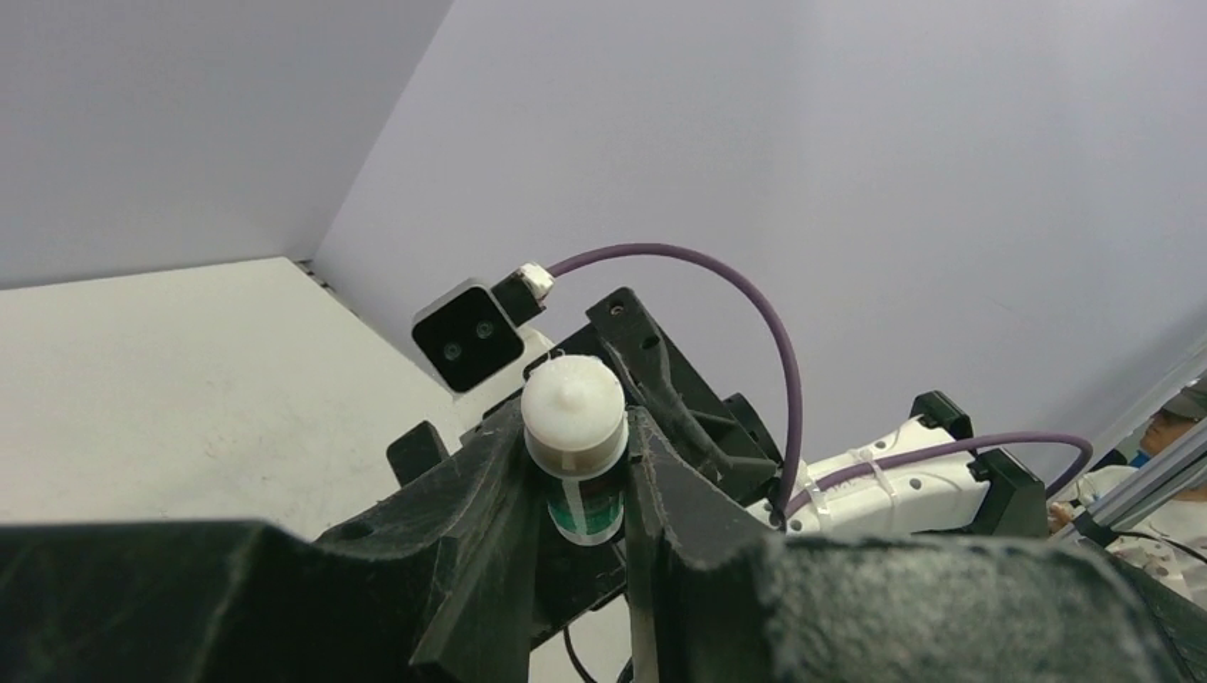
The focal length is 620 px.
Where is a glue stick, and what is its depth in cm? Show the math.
Location: (571, 399)
Edges: (532, 455), (625, 445)
Apparent size = √((625 - 532)² + (455 - 445)²) = 94 px
Physical size ≈ 1.7 cm
Depth = focal length · physical size / apparent size = 620 · 1.7 / 94 = 11.2 cm
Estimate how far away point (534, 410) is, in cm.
10.6
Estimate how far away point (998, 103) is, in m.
0.721
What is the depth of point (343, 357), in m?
0.786
